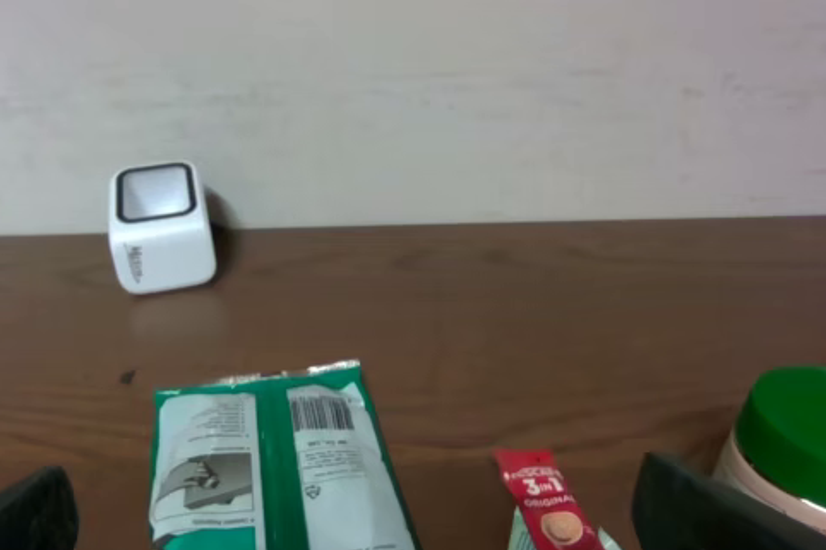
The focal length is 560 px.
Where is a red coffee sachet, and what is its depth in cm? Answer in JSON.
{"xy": [552, 532], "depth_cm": 24.0}
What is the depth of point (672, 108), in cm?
52.5
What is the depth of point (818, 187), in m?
0.551
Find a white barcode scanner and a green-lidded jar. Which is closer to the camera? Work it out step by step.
White barcode scanner: pixel (158, 227), depth ≈ 48.6 cm
Green-lidded jar: pixel (820, 454), depth ≈ 20.6 cm
Comparison: 20.6 < 48.6
Answer: green-lidded jar
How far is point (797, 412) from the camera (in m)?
0.224
